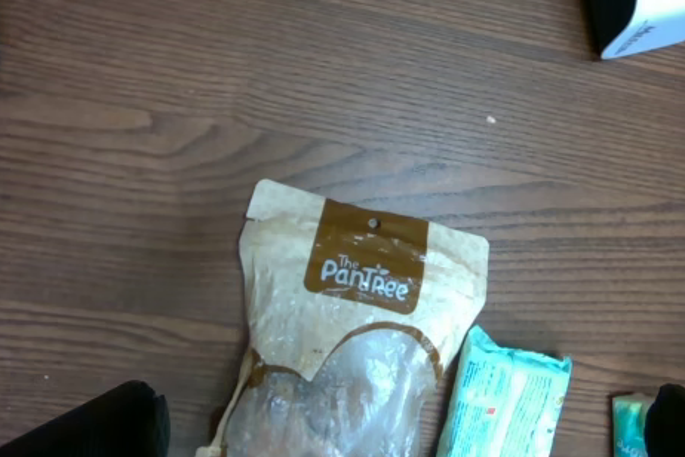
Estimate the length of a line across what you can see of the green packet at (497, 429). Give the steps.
Physical size ≈ 7.2 cm
Edge pixels: (448, 416), (551, 445)
Apparent size = √((551 − 448)² + (445 − 416)²) = 107 px
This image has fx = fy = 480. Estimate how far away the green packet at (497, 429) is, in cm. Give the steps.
Distance = focal length × physical size / apparent size = 480 × 7.2 / 107 = 32.3 cm
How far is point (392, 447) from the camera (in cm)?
29.0
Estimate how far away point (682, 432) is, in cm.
8.2
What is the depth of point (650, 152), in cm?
35.2
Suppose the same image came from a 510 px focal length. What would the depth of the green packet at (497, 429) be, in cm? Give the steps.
Distance = focal length × physical size / apparent size = 510 × 7.2 / 107 = 34.3 cm
